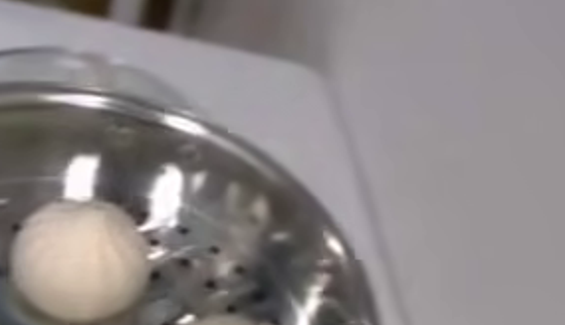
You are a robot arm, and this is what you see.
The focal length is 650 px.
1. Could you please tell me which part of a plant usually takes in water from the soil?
The roots
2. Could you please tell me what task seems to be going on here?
Someone or something seems to be handling pale, round bun-like items in a metal steamer.
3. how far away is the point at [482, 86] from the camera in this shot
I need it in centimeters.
58.9 cm.
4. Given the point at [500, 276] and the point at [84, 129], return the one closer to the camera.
The point at [84, 129].
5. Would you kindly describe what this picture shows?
A slightly blurry view shows a shiny metal container with small holes holding a pale round item, with part of another at the bottom edge, on a light-coloured surface.
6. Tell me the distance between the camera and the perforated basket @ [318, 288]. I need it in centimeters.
39.5 cm.
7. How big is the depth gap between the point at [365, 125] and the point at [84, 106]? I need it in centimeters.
39.9 cm.
